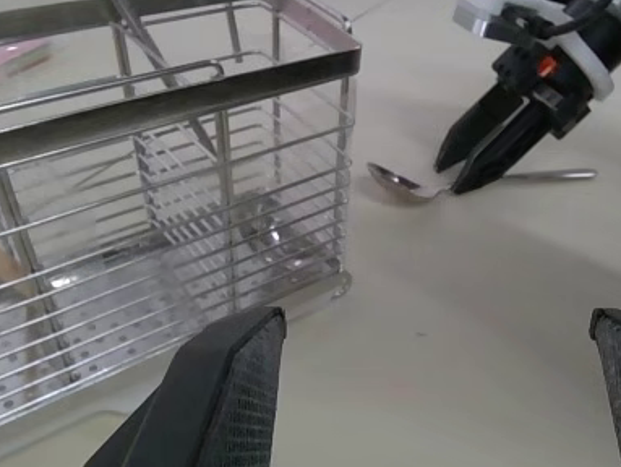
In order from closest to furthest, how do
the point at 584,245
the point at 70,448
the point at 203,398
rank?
the point at 203,398
the point at 70,448
the point at 584,245

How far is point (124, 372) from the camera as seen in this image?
306 mm

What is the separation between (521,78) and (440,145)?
9.9cm

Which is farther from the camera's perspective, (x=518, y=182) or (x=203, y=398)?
(x=518, y=182)

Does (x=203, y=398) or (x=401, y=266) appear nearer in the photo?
(x=203, y=398)

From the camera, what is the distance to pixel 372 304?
346 mm

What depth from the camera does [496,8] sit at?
1.213ft

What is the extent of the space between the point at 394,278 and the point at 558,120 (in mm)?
142

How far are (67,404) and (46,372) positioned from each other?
21 millimetres

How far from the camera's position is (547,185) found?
43.5 cm

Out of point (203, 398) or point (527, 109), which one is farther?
point (527, 109)

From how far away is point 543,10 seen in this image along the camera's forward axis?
1.204 ft

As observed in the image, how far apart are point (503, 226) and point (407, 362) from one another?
0.433ft

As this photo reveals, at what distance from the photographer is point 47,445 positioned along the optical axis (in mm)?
280

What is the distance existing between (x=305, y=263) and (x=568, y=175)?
0.712 ft

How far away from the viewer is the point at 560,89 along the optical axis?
37.8 centimetres

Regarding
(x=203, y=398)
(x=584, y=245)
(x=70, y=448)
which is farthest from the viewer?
(x=584, y=245)

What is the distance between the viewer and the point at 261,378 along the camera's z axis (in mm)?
87

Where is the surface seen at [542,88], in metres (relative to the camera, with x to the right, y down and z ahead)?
(0.141, -0.088, 0.382)

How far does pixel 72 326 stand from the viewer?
0.974 feet

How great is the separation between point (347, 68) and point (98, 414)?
0.608 feet

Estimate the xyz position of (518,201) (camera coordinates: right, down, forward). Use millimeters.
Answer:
(139, -21, 419)

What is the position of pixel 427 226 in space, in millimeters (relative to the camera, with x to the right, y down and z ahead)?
(73, -5, 398)
